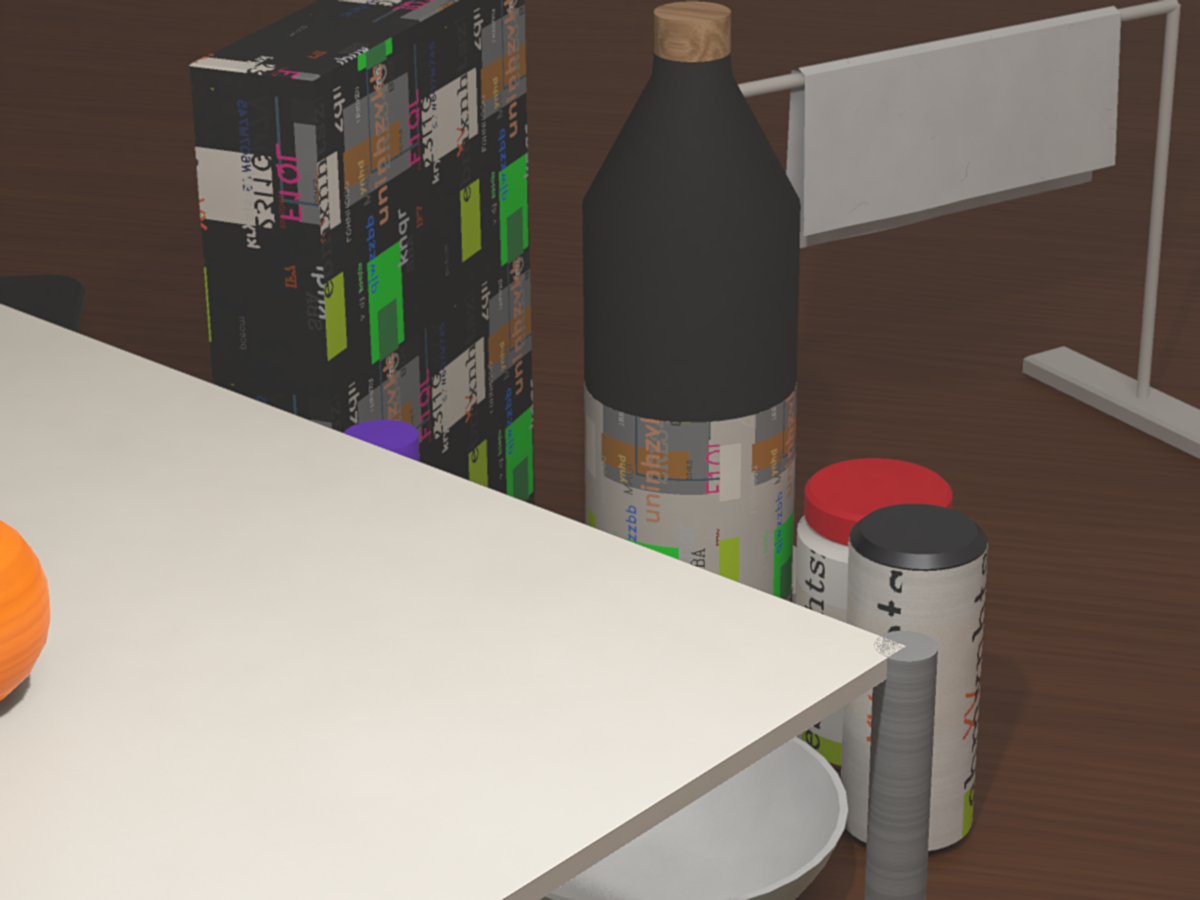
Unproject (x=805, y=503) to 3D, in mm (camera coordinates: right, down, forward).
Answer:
(84, 22, 1102)

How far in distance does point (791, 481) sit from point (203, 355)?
0.537 metres

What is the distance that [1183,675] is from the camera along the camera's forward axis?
3.943ft

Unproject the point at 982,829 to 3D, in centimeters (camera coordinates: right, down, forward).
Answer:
(15.4, 15.3, 108.8)

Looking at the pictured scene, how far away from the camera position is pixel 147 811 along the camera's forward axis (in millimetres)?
678

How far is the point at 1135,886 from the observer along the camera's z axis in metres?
1.049

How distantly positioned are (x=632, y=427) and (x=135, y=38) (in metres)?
1.195

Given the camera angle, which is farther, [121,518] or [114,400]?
[114,400]

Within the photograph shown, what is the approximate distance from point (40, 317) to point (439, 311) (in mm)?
455

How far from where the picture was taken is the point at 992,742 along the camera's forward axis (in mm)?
1150

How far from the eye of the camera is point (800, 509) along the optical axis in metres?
1.361

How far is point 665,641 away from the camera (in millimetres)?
757

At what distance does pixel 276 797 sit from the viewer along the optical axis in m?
0.683

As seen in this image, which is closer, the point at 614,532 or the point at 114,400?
the point at 114,400

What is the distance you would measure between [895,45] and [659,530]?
1112mm

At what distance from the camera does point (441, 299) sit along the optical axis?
3.966 ft

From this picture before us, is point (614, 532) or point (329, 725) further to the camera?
point (614, 532)

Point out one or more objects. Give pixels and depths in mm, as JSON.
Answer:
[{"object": "bottle", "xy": [693, 319], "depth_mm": 1058}]
